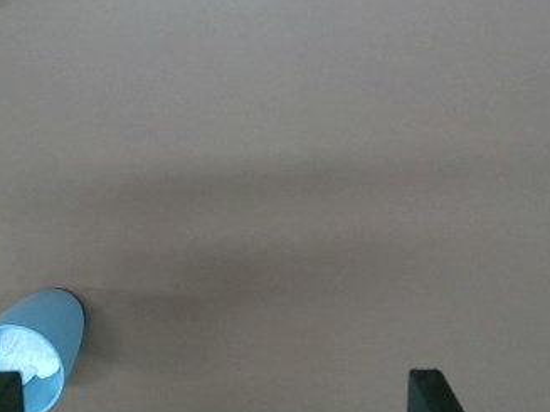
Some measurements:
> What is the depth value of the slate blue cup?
about 21.7 inches
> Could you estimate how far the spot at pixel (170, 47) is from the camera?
about 21.4 inches
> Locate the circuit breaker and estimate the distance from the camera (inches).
I don't see the circuit breaker anywhere in the frame.
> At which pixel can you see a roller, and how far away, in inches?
I don't see any roller in this image.
